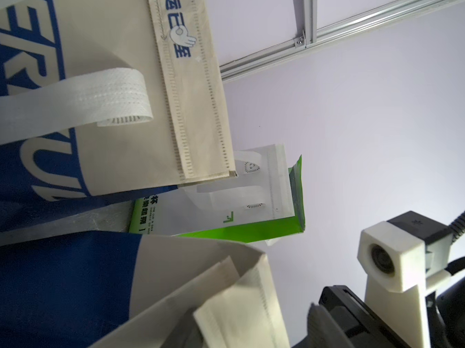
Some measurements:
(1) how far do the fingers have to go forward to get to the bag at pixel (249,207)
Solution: It's 21.7 centimeters.
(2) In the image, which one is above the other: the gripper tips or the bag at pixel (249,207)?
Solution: The bag at pixel (249,207) appears above the gripper tips in the image.
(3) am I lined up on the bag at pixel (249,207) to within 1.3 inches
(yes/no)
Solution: no
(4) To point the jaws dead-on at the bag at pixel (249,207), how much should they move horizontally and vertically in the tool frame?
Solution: The gripper should go 0.2 centimeters to the left and 8.1 centimeters down.
